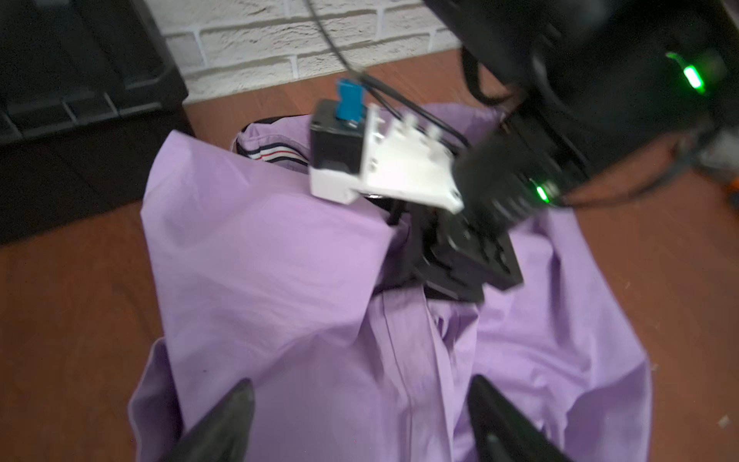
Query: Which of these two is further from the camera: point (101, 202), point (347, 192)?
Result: point (101, 202)
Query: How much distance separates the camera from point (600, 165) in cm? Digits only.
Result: 11.9
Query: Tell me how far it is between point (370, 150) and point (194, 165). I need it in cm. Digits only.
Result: 11.3
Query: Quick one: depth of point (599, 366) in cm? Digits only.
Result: 20.3
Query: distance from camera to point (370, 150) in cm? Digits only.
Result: 13.3
